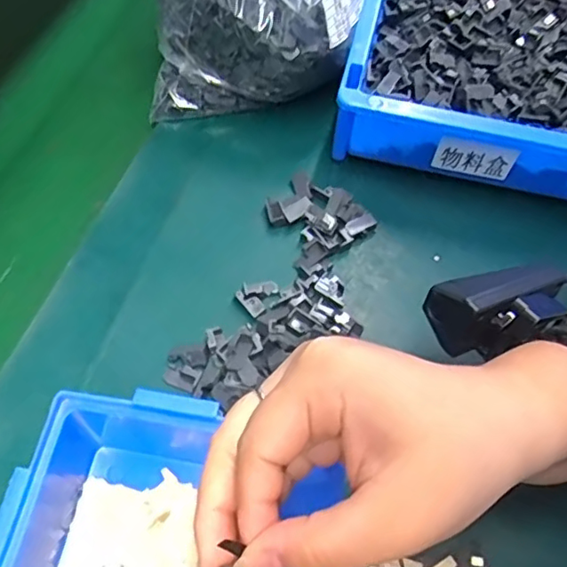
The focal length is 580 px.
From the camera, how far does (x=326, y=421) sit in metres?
0.190

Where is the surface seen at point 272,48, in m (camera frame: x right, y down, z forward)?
(-0.007, -0.152, 0.374)

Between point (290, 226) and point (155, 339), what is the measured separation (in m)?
0.116

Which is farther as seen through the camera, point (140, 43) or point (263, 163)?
point (140, 43)

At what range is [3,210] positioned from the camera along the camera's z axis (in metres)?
0.392

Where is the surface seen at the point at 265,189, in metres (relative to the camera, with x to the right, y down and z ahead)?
(-0.013, -0.066, 0.409)

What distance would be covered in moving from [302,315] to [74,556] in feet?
0.565

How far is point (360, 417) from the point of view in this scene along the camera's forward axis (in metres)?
0.187

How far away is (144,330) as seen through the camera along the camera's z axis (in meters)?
0.352

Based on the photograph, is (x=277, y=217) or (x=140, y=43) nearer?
(x=277, y=217)

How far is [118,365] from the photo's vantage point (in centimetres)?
33.7

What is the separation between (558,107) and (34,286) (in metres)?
0.384

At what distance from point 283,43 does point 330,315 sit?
6.95 inches

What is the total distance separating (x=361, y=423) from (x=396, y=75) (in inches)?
12.04

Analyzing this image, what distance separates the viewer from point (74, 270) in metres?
0.356

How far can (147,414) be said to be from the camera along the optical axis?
262mm

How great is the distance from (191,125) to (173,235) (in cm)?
9.6

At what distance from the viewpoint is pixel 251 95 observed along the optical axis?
1.371ft

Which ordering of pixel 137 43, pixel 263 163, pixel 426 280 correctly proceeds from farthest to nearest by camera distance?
1. pixel 137 43
2. pixel 263 163
3. pixel 426 280

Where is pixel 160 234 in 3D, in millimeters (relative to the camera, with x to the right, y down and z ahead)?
(-82, -33, 386)

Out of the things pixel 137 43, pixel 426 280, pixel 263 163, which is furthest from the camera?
pixel 137 43

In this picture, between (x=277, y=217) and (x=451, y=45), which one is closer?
(x=277, y=217)

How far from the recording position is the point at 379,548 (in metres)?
0.180
